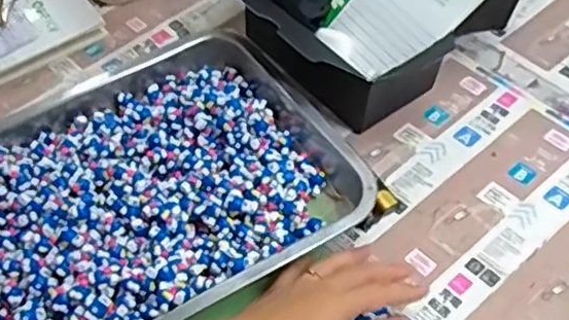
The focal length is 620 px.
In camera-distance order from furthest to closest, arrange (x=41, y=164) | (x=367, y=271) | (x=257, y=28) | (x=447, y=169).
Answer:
(x=257, y=28)
(x=447, y=169)
(x=41, y=164)
(x=367, y=271)

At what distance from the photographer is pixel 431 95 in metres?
0.64

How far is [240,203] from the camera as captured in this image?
0.51 metres

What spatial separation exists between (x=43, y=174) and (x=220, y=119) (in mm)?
164

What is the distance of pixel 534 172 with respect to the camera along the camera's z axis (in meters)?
0.58

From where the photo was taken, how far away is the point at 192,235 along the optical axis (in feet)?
1.66

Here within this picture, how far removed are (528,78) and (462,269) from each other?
0.23 metres

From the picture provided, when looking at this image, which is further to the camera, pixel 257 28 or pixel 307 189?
pixel 257 28

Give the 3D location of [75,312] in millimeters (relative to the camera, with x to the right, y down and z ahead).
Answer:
(-153, 111, 426)

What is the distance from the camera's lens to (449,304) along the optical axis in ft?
1.62

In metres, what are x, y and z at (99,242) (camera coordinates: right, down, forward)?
(-0.152, 0.067, 0.485)

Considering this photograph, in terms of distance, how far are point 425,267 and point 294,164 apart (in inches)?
5.55

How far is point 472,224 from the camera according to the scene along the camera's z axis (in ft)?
1.78

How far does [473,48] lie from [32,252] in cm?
47.9

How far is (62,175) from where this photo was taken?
0.52 meters

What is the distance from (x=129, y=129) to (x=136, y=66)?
7.2 cm

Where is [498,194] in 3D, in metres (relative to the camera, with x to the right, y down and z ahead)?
(0.183, 0.033, 0.564)

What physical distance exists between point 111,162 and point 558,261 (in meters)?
0.38

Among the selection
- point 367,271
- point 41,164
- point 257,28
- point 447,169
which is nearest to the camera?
point 367,271

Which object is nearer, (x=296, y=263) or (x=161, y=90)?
(x=296, y=263)

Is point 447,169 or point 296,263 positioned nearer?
point 296,263

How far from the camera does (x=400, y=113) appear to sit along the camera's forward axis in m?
0.62

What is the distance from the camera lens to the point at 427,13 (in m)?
0.60
